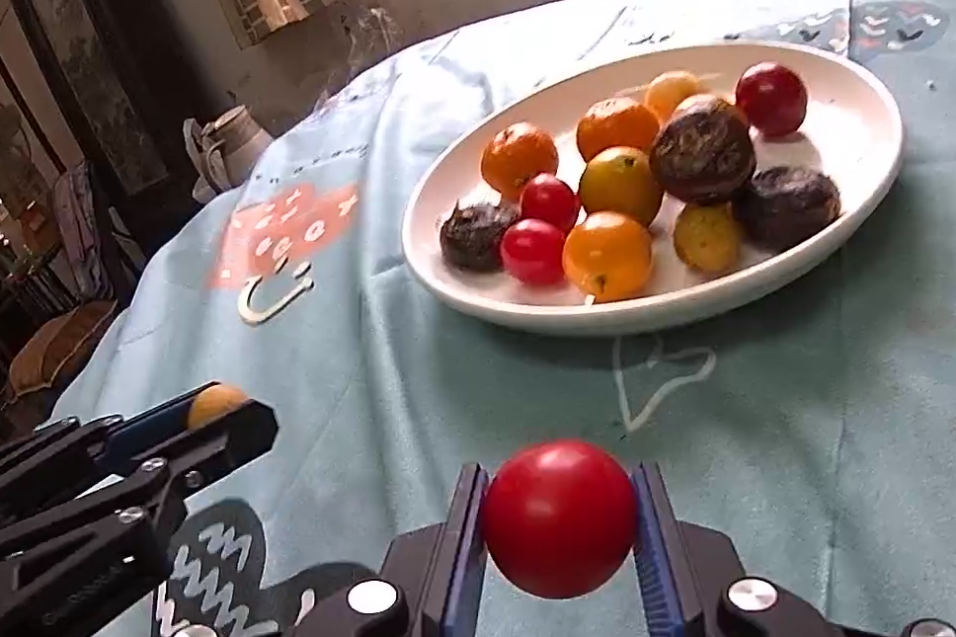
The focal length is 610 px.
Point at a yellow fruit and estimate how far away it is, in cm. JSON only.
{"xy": [707, 238], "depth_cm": 22.8}
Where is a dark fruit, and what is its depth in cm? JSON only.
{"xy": [783, 202], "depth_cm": 22.2}
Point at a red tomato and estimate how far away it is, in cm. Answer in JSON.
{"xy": [559, 515], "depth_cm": 10.5}
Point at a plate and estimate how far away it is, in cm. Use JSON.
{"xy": [849, 136], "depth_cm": 27.0}
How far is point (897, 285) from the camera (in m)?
0.205
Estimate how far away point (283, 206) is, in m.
0.467
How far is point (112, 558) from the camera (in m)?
0.103
